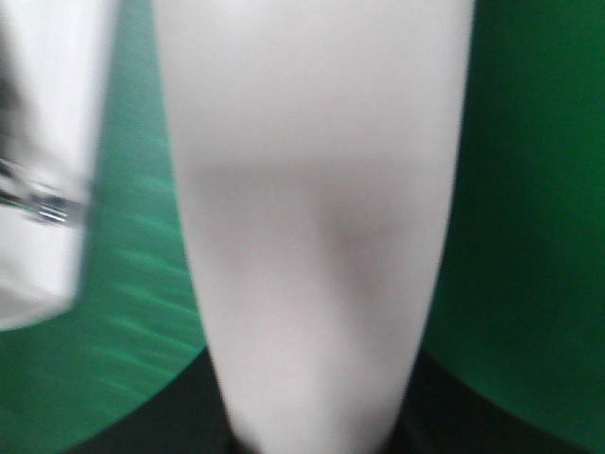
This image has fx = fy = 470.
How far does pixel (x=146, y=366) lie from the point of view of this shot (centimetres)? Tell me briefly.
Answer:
It's roughly 25.5 cm from the lens.
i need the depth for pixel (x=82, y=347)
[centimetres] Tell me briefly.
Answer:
Maybe 25.6 cm.
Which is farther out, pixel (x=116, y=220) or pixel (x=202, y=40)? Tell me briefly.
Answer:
Pixel (x=116, y=220), it's more distant.
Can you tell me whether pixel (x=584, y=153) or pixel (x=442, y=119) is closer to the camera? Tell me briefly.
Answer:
Pixel (x=442, y=119) sits closer.
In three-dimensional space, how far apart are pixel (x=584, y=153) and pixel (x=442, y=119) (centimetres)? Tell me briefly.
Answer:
Around 17.0 cm.
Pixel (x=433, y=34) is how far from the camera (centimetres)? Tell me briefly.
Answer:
The depth is 6.4 cm.
